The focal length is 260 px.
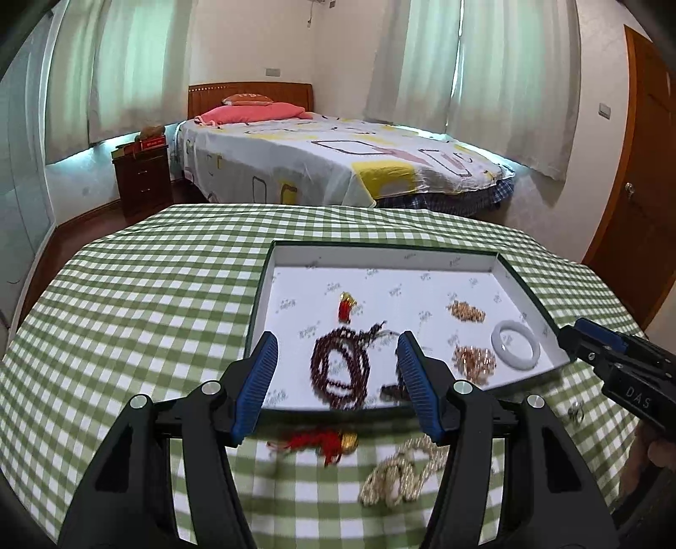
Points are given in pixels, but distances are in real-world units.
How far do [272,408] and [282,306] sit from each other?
13.7 centimetres

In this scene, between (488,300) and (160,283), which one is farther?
(488,300)

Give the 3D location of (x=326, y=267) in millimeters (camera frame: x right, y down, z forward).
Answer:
(-15, -7, 333)

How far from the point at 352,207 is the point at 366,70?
2185 millimetres

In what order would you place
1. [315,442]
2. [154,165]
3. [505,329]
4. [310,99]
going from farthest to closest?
[310,99], [154,165], [505,329], [315,442]

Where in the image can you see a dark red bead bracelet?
(339, 371)

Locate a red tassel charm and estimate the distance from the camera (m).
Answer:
(346,305), 0.268 m

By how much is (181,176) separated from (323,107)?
64.29 inches

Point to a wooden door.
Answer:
[642, 190]

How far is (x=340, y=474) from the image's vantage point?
0.141 metres

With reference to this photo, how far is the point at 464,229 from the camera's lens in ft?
1.771

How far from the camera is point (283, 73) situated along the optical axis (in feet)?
6.937

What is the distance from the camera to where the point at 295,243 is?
12.41 inches

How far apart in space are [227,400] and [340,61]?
2.900 meters

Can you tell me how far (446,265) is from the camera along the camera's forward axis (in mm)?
351

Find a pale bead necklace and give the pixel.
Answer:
(402, 473)

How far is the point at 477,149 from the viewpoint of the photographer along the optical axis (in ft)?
4.849

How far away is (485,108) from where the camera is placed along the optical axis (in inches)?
49.14

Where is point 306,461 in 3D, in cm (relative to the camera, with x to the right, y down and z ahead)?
(-2.3, 13.4, 14.8)

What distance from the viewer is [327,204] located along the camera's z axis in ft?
1.981

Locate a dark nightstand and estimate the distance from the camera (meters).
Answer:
[141, 177], 1.449 meters

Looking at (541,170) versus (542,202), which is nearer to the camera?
(541,170)

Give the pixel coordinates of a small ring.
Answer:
[576,412]
